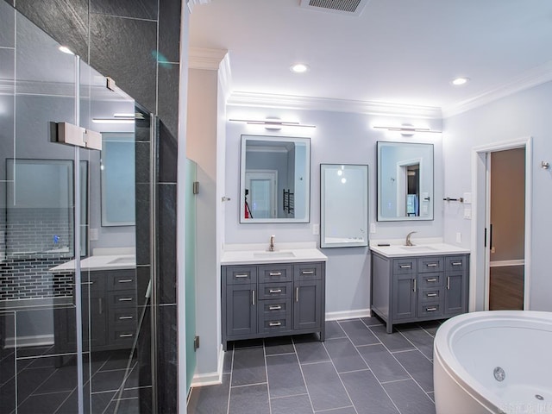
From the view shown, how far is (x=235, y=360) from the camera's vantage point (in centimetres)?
235

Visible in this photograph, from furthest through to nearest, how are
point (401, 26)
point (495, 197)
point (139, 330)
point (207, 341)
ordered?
point (495, 197) > point (207, 341) > point (401, 26) > point (139, 330)

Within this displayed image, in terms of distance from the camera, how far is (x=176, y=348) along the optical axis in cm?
125

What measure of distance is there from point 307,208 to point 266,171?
2.17 ft

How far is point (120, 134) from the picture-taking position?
3.28ft

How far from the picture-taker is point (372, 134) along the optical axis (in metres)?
3.22

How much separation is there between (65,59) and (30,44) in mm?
105

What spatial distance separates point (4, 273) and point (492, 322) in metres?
2.84

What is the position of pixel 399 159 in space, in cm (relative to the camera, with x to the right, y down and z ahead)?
(162, -61, 329)

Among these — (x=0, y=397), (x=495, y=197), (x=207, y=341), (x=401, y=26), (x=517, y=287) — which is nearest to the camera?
(x=0, y=397)

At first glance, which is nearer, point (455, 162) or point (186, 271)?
point (186, 271)

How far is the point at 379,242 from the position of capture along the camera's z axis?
3213mm

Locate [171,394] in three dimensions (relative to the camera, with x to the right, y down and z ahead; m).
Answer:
(-0.52, 0.93, 1.25)

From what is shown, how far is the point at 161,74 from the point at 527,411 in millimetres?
2382

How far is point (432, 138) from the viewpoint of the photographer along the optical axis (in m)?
3.41

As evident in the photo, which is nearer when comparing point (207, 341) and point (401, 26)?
point (401, 26)

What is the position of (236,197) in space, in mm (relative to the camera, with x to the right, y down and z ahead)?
(-458, -106, 2932)

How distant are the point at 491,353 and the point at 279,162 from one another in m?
2.56

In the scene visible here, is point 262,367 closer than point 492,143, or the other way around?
point 262,367

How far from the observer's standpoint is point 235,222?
2.94 meters

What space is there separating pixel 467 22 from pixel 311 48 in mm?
1041

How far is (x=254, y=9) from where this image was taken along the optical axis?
1556 mm

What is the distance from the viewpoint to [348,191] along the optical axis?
3146 millimetres
